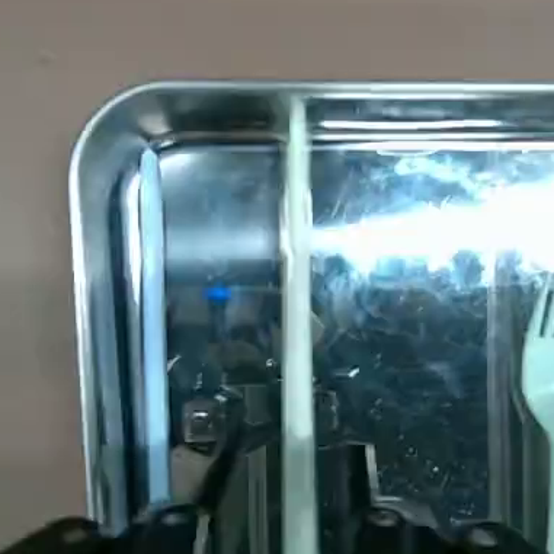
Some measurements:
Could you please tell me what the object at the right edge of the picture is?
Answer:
It is a pale green fork, partly cut off by the edge of the picture.
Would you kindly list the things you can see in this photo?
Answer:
I can see a shiny metal tray, long pale sticks, part of a fork, a brownish surface and some dark gripper parts along the bottom edge.
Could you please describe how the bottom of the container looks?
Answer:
It is shiny and reflective, with smudges, small specks and a bright streak of glare.
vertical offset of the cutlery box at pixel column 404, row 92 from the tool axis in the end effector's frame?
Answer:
0.107m up
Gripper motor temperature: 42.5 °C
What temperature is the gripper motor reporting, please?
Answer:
The gripper motor is reporting 42.5 °C.
